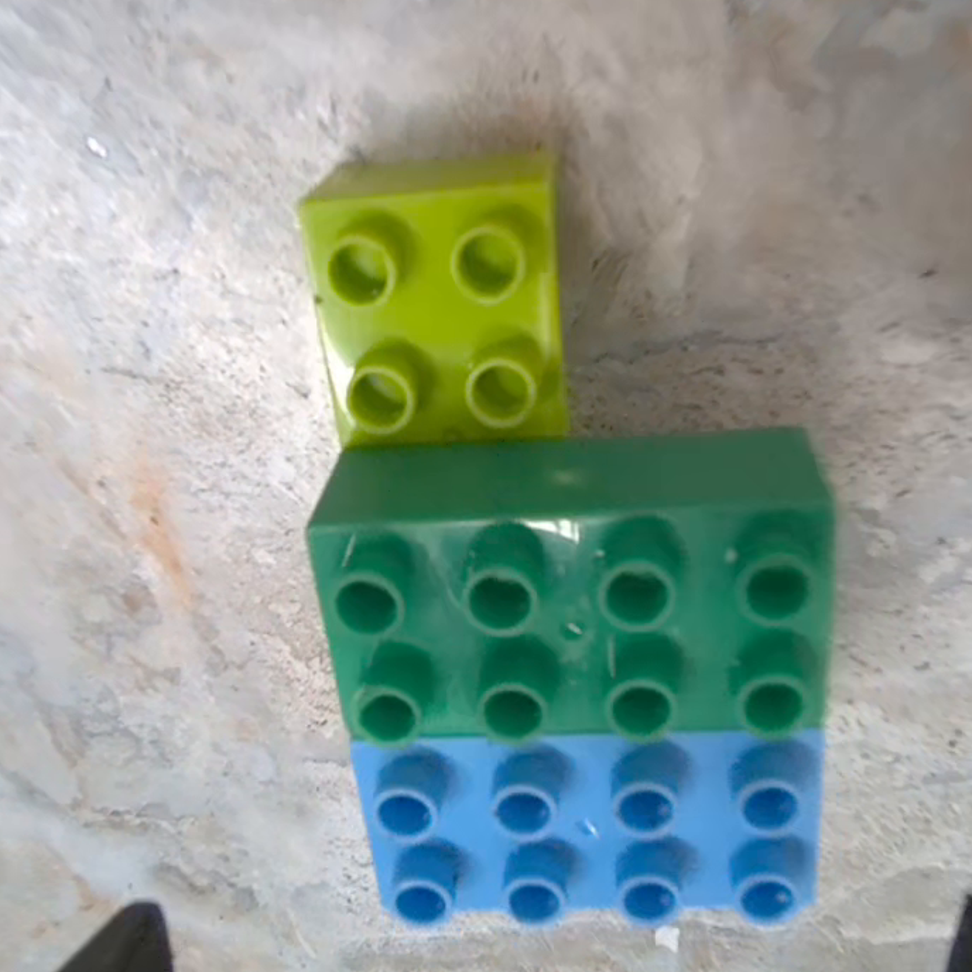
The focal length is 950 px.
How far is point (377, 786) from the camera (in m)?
0.130
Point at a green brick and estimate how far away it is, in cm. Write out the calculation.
Pixel: (546, 584)
Opposite edges: (320, 596), (832, 580)
Apparent span = √((832 − 320)² + (596 − 580)²) = 512 px
Real span ≈ 6.2 cm
Distance from the camera = focal length × real span / apparent span = 950 × 6.2 / 512 = 11.5 cm
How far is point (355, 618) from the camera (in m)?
0.119
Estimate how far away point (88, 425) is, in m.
0.158
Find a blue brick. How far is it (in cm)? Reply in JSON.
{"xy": [564, 825], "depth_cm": 13.5}
